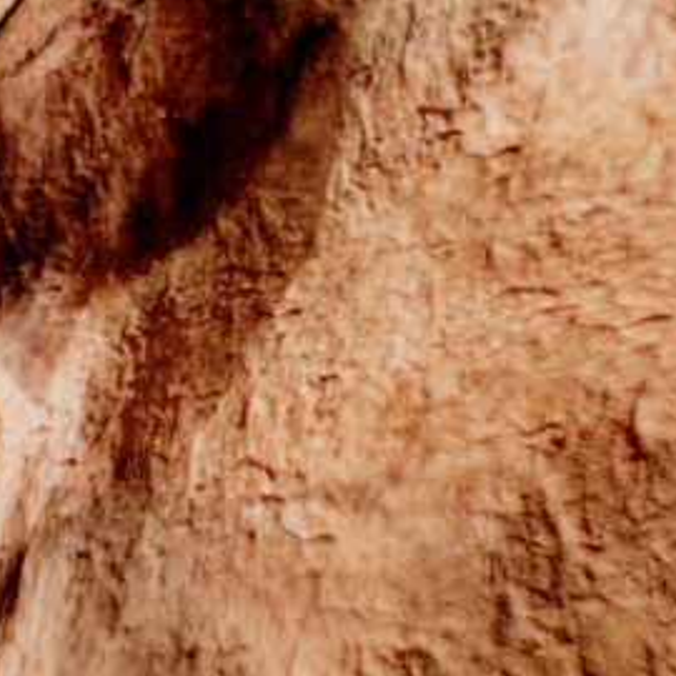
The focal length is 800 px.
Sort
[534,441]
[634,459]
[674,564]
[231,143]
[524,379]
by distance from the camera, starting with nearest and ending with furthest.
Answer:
[674,564] → [634,459] → [534,441] → [524,379] → [231,143]

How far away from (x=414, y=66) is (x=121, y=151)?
4.05 feet

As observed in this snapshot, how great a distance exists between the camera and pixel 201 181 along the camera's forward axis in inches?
124

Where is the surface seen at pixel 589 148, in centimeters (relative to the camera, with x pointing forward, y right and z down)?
(247, 73, -57)

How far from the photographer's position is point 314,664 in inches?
76.3

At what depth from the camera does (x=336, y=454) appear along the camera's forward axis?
2246mm

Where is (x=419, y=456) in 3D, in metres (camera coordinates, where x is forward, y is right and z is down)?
(2.10, 0.20, 0.30)

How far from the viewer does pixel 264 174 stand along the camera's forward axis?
3.09 m

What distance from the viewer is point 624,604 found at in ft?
5.52

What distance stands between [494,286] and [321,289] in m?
0.64

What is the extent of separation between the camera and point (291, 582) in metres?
2.10

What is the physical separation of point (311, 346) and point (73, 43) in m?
1.89

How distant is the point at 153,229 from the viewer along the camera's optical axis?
3.20 m

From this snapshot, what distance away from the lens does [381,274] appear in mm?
2706

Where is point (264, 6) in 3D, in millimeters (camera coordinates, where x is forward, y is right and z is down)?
(3216, -313, -1353)

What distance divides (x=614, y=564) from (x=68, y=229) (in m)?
2.51

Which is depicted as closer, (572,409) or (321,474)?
(572,409)

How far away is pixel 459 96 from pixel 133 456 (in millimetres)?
1653

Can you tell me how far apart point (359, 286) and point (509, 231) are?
510 millimetres

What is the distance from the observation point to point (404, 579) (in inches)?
76.4

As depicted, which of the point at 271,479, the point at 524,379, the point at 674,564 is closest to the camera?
the point at 674,564

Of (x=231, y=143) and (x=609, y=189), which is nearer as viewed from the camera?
(x=609, y=189)

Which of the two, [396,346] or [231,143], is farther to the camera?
[231,143]
